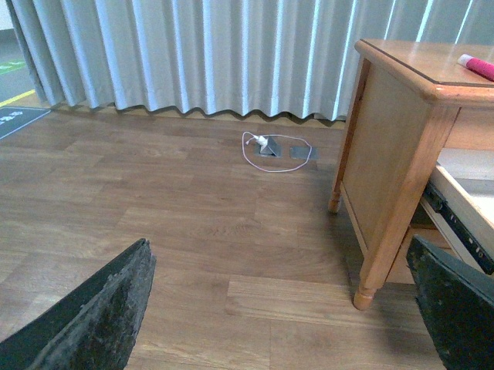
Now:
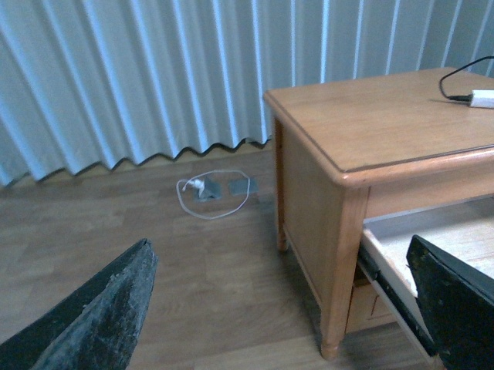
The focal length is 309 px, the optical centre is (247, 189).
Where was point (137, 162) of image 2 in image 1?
[208, 112]
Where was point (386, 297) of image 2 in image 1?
[448, 227]
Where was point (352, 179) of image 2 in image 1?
[445, 91]
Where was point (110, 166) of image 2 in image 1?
[183, 111]
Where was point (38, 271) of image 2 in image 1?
[109, 177]
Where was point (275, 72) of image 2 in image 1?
hidden
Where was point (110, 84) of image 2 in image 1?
[204, 31]
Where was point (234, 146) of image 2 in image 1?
[302, 117]
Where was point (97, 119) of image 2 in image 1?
[183, 63]
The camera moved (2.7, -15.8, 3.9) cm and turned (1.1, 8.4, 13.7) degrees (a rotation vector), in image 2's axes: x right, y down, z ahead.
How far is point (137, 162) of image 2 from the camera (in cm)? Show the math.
In image 1: (208, 112)
Lens distortion: small
Without the rotation = (208, 112) rotated by (-1.1, -8.4, -13.7) degrees = (144, 133)
Parallax in y = 133 - 162 = -29 px
Pixels from centre = 133 - 189 = -56 px
Depth = (focal length · move down - pixels from centre · move ahead) / parallax = (309 · (-15.8) - (-56) · 3.9) / (-29) = (-4882.2 - (-218.4)) / (-29) = -4663.8 / (-29) = 160.8 cm
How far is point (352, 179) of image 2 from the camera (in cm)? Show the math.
In image 1: (445, 91)
Lens distortion: small
Without the rotation = (445, 91) rotated by (-1.1, -8.4, -13.7) degrees = (360, 69)
Parallax in y = 69 - 179 = -110 px
Pixels from centre = 69 - 189 = -120 px
Depth = (focal length · move down - pixels from centre · move ahead) / parallax = (309 · (-15.8) - (-120) · 3.9) / (-110) = (-4882.2 - (-468)) / (-110) = -4414.2 / (-110) = 40.1 cm
